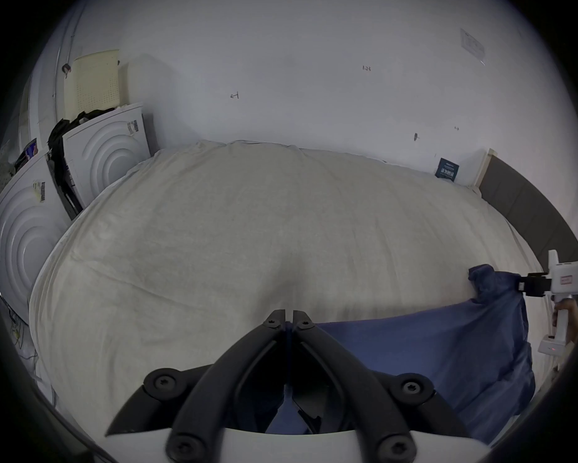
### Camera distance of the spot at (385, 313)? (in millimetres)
213 millimetres

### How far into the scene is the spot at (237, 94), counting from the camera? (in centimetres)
71.1 centimetres

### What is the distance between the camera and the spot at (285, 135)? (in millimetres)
839 millimetres

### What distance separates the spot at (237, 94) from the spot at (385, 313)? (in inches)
41.1 inches

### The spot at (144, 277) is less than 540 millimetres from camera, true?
yep

